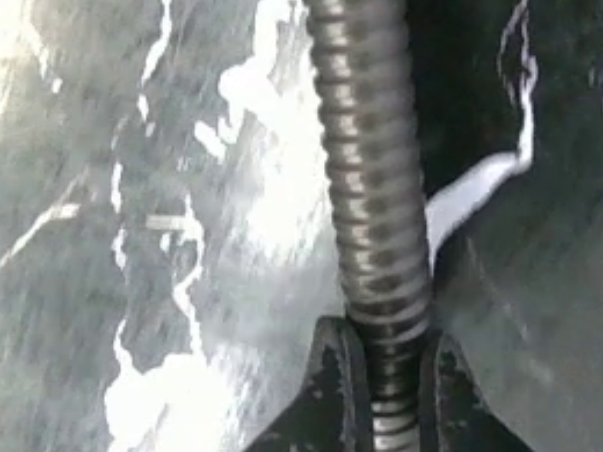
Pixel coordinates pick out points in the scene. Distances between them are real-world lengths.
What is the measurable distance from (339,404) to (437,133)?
0.179 feet

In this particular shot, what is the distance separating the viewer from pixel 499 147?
140 mm

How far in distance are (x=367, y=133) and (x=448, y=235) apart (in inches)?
1.40

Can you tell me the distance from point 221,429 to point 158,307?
0.031m

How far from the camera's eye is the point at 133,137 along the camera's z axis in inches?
5.95

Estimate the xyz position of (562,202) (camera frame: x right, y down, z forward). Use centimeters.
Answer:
(4.2, -0.4, 14.3)

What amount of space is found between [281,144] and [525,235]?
4.3 centimetres

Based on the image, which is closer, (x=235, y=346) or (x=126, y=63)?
(x=126, y=63)

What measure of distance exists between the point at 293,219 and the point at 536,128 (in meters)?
0.043

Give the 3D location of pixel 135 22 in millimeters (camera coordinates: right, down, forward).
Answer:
(-25, -31, 140)

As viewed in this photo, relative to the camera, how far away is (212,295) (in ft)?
0.546

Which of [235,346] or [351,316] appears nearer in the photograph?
[351,316]

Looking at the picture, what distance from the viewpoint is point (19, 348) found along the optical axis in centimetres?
18.2

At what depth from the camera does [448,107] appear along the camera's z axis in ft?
0.452

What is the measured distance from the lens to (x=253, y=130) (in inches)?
5.77

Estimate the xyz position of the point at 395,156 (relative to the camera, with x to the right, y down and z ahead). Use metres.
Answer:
(0.013, -0.010, 0.124)

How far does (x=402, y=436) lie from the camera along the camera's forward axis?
137 millimetres

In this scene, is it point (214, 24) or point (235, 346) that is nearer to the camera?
point (214, 24)

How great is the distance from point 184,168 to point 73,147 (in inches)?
0.73

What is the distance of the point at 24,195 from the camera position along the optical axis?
6.36 inches

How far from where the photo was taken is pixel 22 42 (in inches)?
5.72
